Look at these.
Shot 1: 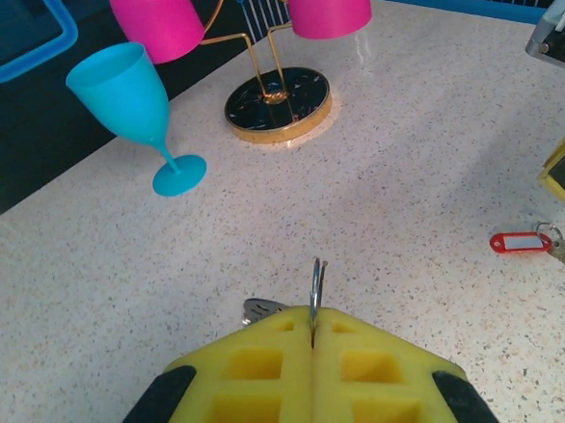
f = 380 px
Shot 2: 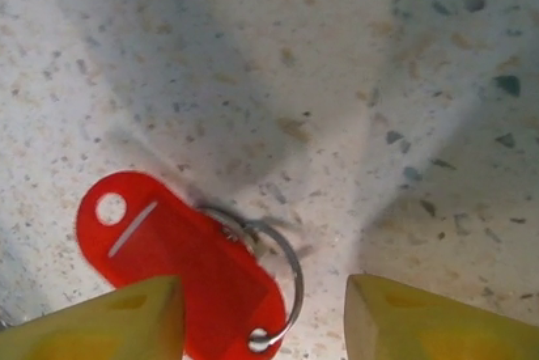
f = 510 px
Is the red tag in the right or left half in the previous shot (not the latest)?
Right.
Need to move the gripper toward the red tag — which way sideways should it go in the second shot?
Left.
